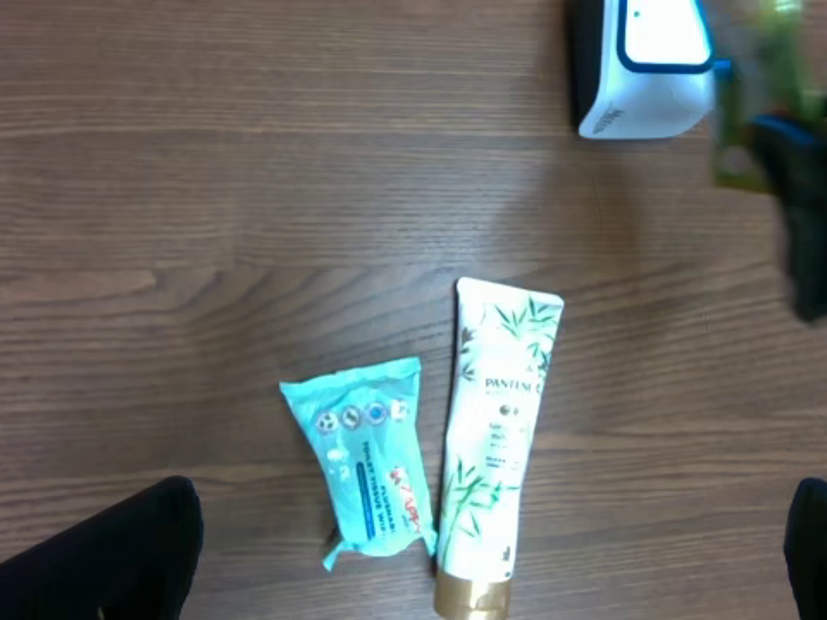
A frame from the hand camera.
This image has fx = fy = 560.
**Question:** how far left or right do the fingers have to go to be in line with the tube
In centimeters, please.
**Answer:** Right: 1.4 centimetres

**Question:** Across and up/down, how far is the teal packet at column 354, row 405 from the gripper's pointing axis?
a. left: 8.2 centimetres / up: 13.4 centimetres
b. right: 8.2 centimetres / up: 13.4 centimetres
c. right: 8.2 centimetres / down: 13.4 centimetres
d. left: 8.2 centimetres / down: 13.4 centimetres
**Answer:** d

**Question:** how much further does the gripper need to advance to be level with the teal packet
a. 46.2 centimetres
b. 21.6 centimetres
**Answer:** b

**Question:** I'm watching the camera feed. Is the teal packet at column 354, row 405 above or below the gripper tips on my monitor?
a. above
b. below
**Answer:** a

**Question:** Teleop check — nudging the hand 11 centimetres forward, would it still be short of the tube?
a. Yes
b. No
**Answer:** a

